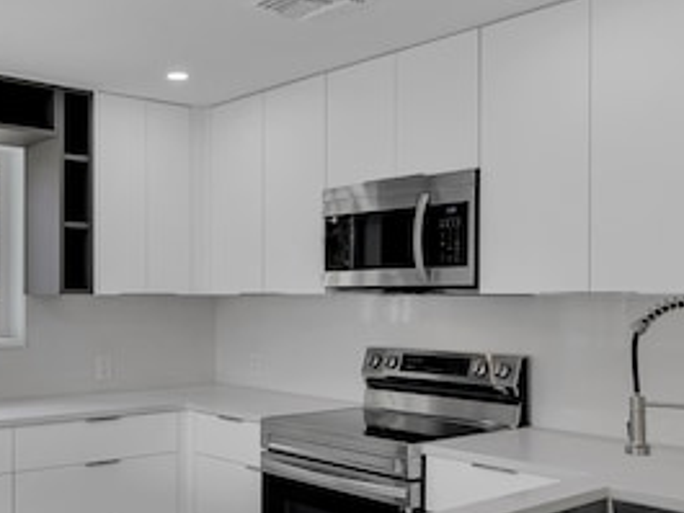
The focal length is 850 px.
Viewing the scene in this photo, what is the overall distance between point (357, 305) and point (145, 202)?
1.10m

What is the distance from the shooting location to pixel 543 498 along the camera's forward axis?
1979mm

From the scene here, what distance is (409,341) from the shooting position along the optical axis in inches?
144

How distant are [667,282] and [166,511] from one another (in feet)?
7.55

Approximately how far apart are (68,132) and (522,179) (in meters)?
2.04

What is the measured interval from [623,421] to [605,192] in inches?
32.4

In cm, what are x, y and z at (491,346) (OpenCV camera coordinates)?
(57, 35, 336)

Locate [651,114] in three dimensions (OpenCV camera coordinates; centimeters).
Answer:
(86, -39, 252)

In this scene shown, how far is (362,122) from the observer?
3358mm

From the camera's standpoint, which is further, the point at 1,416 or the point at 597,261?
the point at 1,416

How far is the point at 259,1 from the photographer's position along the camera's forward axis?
2.68 m

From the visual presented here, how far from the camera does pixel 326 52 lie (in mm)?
3261

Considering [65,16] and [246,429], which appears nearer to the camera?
[65,16]

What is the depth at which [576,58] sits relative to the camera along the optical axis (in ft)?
8.88

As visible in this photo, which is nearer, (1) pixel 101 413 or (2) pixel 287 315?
(1) pixel 101 413

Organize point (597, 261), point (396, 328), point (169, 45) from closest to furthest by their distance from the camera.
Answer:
point (597, 261), point (169, 45), point (396, 328)

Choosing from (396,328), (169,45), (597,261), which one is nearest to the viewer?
(597,261)

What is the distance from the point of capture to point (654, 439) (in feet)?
9.35

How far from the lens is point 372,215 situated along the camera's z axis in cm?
328

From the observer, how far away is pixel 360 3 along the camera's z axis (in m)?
2.72

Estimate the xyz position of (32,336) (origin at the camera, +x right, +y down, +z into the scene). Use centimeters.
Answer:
(-146, 38, 385)

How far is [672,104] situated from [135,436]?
7.90 ft

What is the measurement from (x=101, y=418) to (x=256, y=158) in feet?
4.37
